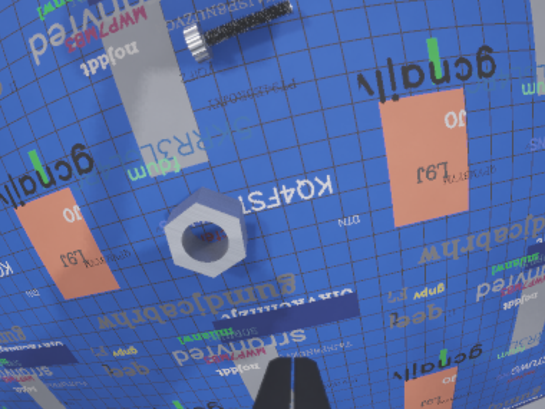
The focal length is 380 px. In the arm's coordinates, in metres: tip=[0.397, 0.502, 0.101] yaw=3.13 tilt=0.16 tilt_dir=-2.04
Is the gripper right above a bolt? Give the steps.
Bolt: pixel (221, 33)
Spot straight below the gripper: (280, 202)
Error right in the picture ≈ -0.025 m
Error up in the picture ≈ 0.087 m
Picture right, in the arm's axes = (cos(yaw), sin(yaw)) = (cos(3.13), sin(3.13)) = (-1.000, 0.012)
Picture up, in the arm's axes = (-sin(yaw), cos(yaw)) = (-0.012, -1.000)
Move = error right × picture right + error up × picture up = -0.025 × (-1.000, 0.012) + 0.087 × (-0.012, -1.000) = (0.024, -0.087) m
New position = tip + move = (0.397, 0.502) + (0.024, -0.087) = (0.421, 0.415) m
Length of the move = √(0.024² + (-0.087)²) = 0.090 m
Lined up (within 0.02 m)? 0.090 ≥ 0.02, so no
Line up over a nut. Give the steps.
Nut: pixel (202, 250)
Spot straight below the gripper: (280, 202)
Error right in the picture ≈ -0.043 m
Error up in the picture ≈ -0.023 m
Picture right, in the arm's axes = (cos(yaw), sin(yaw)) = (cos(3.13), sin(3.13)) = (-1.000, 0.012)
Picture up, in the arm's axes = (-sin(yaw), cos(yaw)) = (-0.012, -1.000)
Move = error right × picture right + error up × picture up = -0.043 × (-1.000, 0.012) + (-0.023) × (-0.012, -1.000) = (0.043, 0.022) m
New position = tip + move = (0.397, 0.502) + (0.043, 0.022) = (0.440, 0.524) m
Length of the move = √(0.043² + 0.022²) = 0.048 m
Lined up before moving (within 0.02 m)? 0.048 ≥ 0.02, so no
